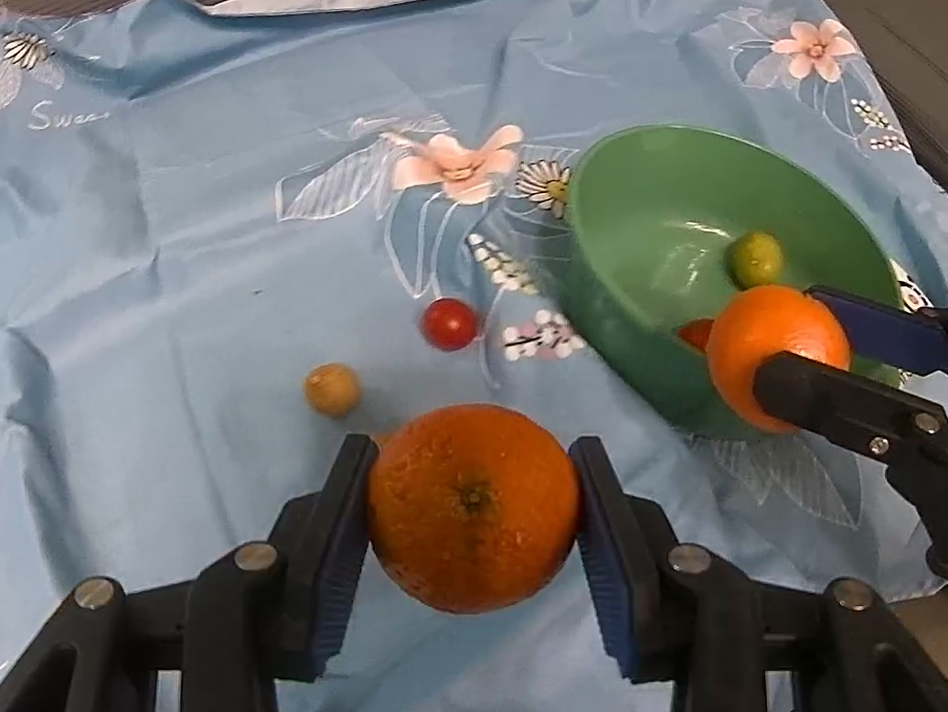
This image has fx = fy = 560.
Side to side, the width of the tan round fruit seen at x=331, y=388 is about 1.1 in.
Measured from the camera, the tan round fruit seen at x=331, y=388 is 10.2 in away.
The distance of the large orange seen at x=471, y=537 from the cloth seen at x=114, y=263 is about 11.6 in.
